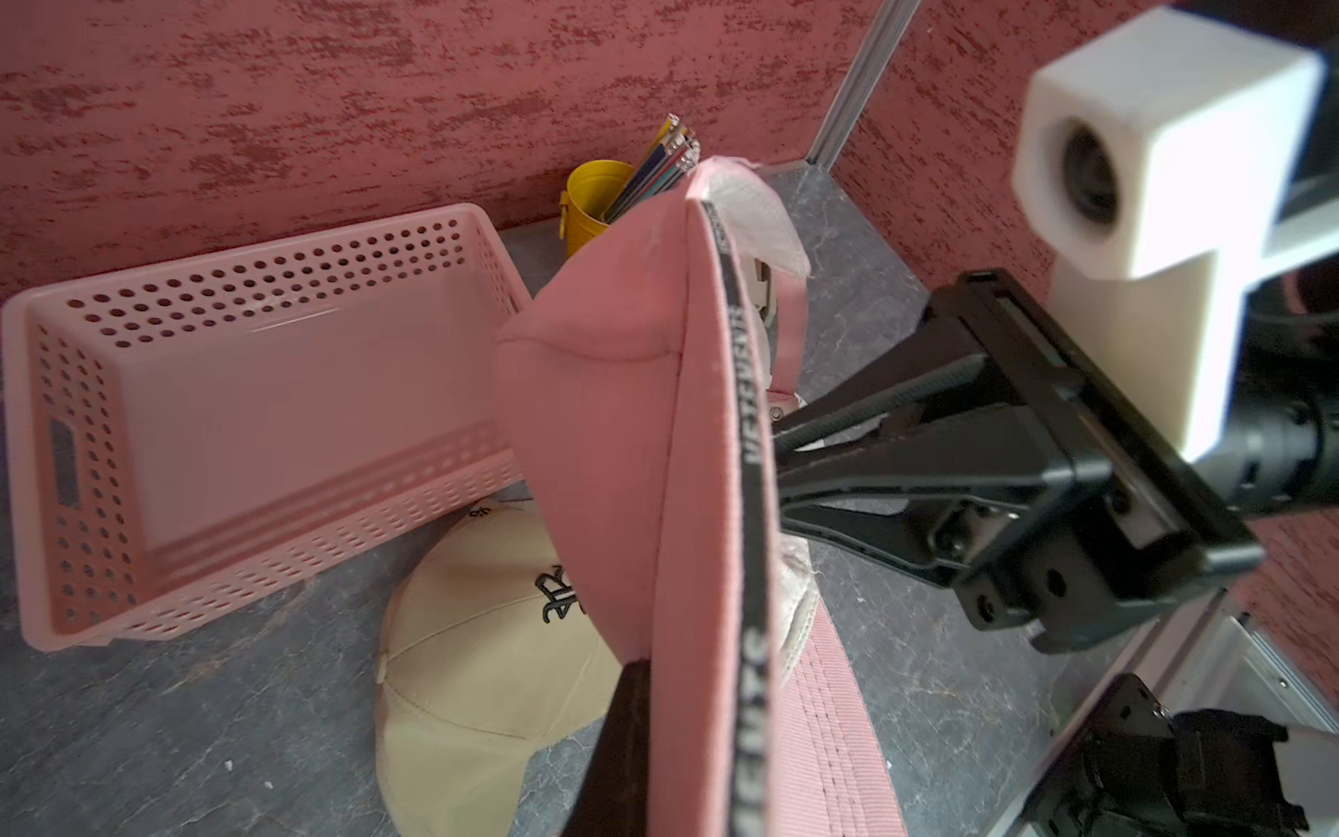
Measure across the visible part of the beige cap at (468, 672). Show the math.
True size ≈ 14.1 cm
Opposite edges: (388, 607), (554, 742)
Size in pixels = sqrt((554 - 388)^2 + (742 - 607)^2) = 214 px
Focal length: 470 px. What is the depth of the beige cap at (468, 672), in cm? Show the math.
Distance from the camera = focal length * true size / size in pixels = 470 * 14.1 / 214 = 31.0 cm
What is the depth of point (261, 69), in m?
0.356
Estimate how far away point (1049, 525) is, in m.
0.129
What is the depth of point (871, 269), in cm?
68.8
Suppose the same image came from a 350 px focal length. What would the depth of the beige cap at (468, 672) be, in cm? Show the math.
Distance from the camera = focal length * true size / size in pixels = 350 * 14.1 / 214 = 23.1 cm
